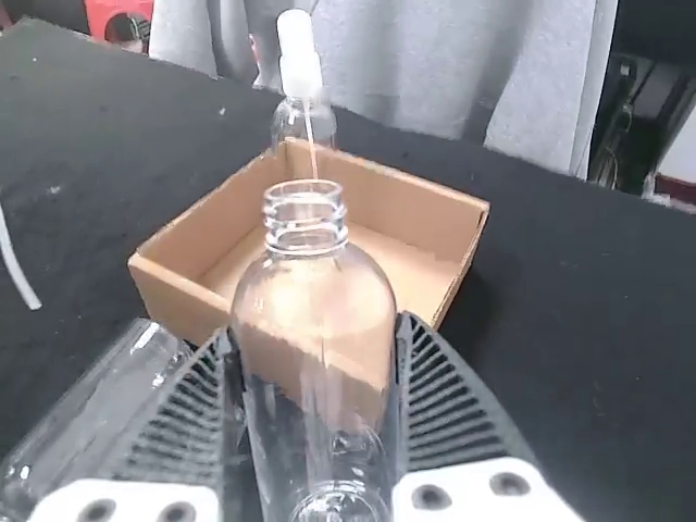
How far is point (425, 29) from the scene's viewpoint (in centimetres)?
52.6

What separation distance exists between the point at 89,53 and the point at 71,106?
11.6cm

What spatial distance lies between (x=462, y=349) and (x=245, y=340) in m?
0.201

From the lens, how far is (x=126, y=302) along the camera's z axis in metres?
0.304

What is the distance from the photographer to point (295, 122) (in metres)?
0.301

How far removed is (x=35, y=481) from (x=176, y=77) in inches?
16.56

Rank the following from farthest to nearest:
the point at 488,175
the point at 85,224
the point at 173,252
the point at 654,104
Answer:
the point at 654,104 > the point at 488,175 > the point at 85,224 > the point at 173,252

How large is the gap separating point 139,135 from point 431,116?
1.067 ft

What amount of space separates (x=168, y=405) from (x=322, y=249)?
0.045 m

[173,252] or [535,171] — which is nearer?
[173,252]

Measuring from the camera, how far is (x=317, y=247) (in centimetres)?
11.2

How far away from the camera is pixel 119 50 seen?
0.552m

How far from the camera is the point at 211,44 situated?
1.765ft

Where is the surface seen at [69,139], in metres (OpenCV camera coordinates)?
(-0.235, -0.100, 0.428)

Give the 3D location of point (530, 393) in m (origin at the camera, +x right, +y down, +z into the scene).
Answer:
(0.103, 0.075, 0.270)

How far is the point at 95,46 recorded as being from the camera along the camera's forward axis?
0.558 meters

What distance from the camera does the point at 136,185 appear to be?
38.7 centimetres

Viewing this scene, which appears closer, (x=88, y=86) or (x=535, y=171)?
(x=535, y=171)

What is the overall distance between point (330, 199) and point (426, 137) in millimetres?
355

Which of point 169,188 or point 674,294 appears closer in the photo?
point 674,294

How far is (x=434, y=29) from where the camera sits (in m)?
0.523

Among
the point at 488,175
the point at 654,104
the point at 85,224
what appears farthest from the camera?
the point at 654,104

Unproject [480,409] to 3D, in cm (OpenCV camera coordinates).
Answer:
(2.6, 2.9, 9.3)
